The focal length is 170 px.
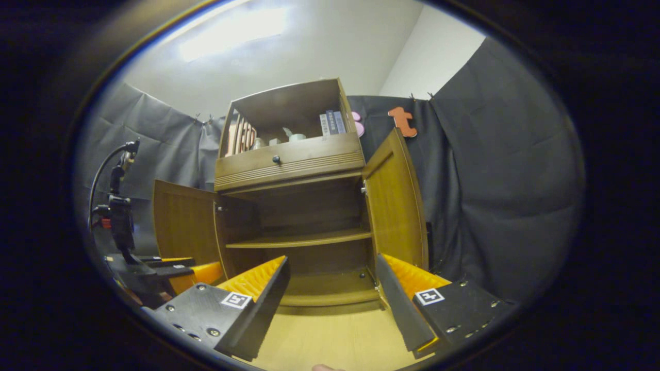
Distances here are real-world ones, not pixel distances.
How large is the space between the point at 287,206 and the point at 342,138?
484mm

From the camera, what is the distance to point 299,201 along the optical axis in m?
0.825

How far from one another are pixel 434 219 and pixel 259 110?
4.087 ft

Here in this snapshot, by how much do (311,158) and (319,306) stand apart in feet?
2.029

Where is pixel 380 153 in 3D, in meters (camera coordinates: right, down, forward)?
(0.103, -0.084, 0.322)

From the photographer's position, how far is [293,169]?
1.685ft

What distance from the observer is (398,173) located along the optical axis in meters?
0.265

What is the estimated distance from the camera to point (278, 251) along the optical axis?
0.793 metres

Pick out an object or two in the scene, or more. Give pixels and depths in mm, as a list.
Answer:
- wooden shoe cabinet (289, 159): 519 mm

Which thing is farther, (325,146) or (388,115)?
(388,115)

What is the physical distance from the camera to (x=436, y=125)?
3.086ft

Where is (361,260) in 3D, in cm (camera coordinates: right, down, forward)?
(15.8, 41.8, 77.3)

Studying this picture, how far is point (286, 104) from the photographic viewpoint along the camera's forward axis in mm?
774

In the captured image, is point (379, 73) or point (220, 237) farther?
point (379, 73)

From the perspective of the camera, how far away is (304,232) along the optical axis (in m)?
0.806

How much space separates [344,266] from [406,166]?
2.403 feet

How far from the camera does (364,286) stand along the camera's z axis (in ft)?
1.829

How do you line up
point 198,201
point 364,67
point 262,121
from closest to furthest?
point 198,201, point 262,121, point 364,67
